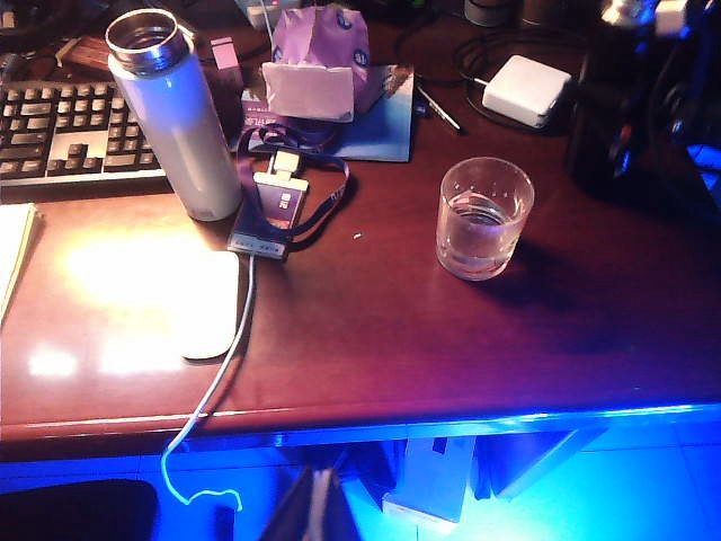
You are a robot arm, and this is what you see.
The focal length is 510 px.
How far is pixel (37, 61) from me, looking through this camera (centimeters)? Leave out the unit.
65.3
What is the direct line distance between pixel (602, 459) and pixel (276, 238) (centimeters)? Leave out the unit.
114.4
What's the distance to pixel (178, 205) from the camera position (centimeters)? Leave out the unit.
55.7
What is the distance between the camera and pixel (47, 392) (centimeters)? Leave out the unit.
45.0
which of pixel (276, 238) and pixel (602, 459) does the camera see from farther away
pixel (602, 459)
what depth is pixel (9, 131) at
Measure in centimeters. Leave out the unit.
57.4
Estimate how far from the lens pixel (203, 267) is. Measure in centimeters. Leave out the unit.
50.3
